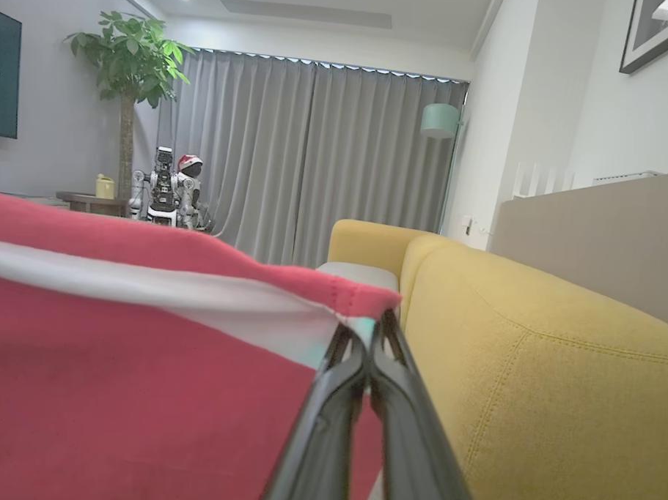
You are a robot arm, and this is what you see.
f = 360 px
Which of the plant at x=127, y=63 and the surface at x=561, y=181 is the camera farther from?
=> the plant at x=127, y=63
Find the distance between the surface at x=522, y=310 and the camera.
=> roughly 0.44 metres
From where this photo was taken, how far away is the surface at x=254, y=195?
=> roughly 3.89 metres
